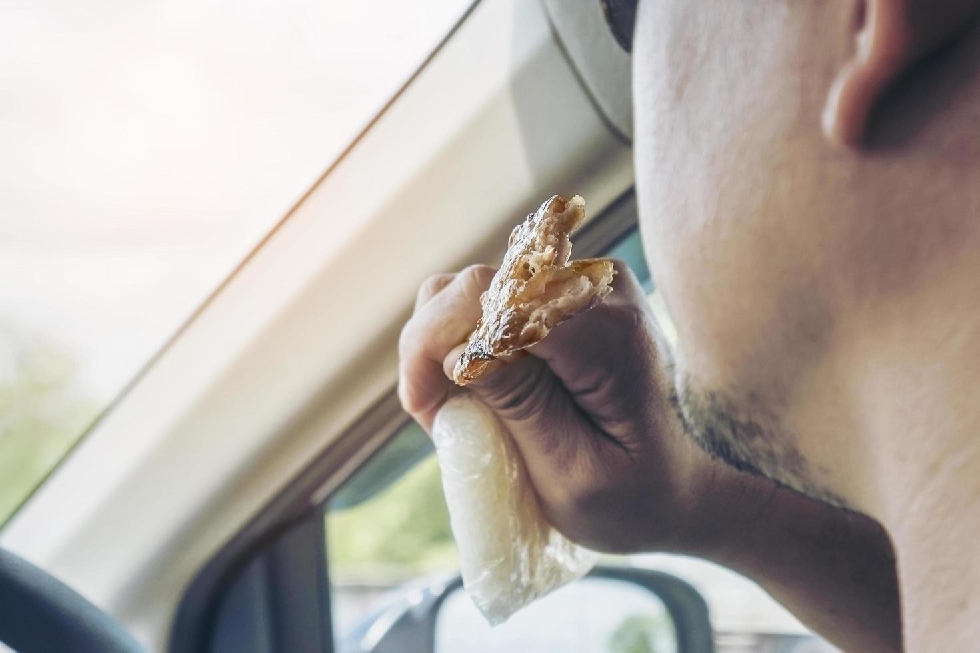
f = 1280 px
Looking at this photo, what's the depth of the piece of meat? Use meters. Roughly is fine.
0.38 m.
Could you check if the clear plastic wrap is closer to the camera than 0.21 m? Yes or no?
No.
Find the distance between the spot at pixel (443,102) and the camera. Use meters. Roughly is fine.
0.55 m.
